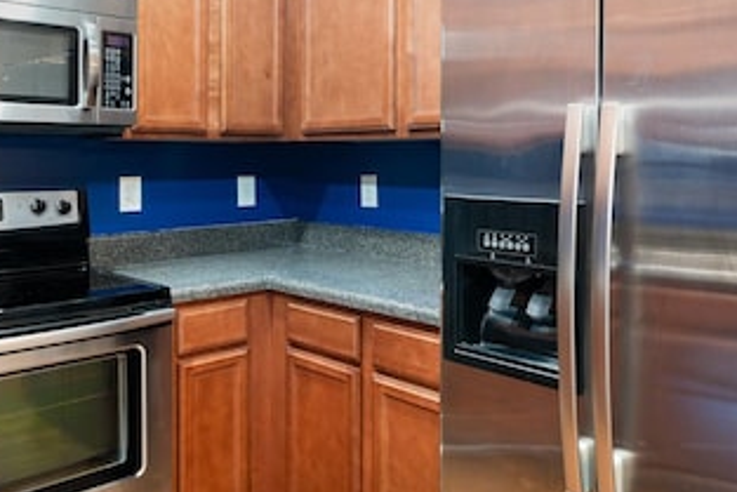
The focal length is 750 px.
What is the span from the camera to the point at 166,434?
2.31 metres

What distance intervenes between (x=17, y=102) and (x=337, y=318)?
1.17 meters

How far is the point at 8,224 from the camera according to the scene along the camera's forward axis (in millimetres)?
2507

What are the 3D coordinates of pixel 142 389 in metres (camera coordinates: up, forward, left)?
(-0.42, 2.23, 0.67)

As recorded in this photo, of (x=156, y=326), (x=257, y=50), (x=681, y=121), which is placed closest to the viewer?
(x=681, y=121)

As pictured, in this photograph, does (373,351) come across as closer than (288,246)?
Yes

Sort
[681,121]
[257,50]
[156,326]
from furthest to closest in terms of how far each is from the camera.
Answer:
[257,50]
[156,326]
[681,121]

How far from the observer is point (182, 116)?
106 inches

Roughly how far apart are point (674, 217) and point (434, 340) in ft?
2.80

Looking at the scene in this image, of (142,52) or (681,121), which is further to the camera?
(142,52)

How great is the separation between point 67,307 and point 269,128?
47.0 inches

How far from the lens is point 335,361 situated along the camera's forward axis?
239cm

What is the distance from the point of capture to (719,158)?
1.32 meters

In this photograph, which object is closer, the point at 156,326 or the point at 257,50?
the point at 156,326

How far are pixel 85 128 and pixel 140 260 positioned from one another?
66cm

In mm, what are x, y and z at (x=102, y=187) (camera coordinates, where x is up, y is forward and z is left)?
(227, 2811, 1013)

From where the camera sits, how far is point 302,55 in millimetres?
2910

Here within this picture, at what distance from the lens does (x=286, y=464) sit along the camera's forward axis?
2.64m

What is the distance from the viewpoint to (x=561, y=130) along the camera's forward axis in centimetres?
154

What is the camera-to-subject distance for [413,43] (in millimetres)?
2499

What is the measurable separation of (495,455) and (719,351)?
0.58m

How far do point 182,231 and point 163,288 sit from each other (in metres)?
0.80

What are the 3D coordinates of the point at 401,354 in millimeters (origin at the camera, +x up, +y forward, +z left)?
(-303, 2171, -91)
